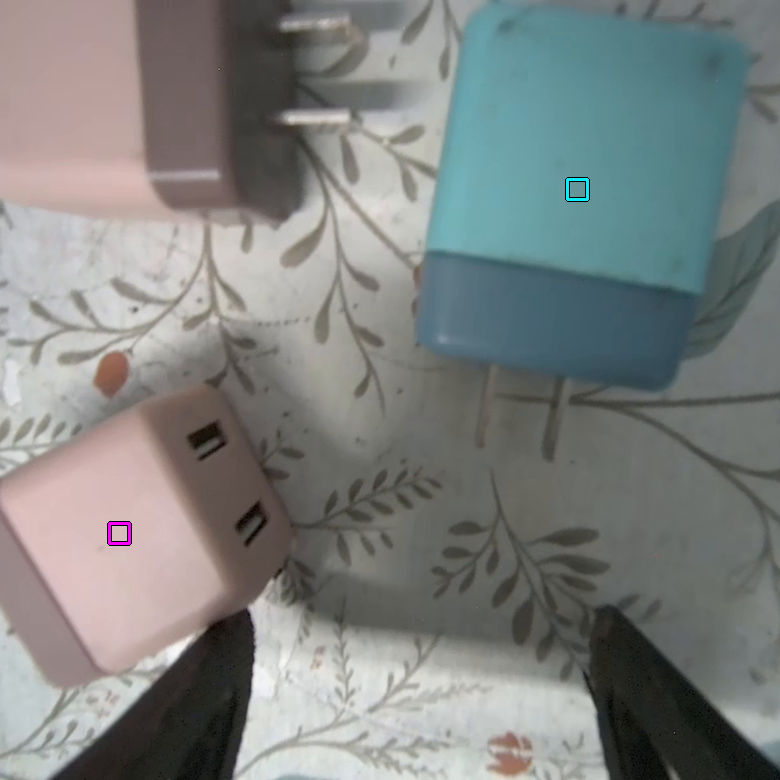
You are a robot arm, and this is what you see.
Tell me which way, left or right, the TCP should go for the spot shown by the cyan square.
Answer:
Right
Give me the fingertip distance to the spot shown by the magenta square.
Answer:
6.3 cm
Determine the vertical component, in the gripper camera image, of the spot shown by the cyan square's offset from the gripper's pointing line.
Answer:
Up: 8.3 cm
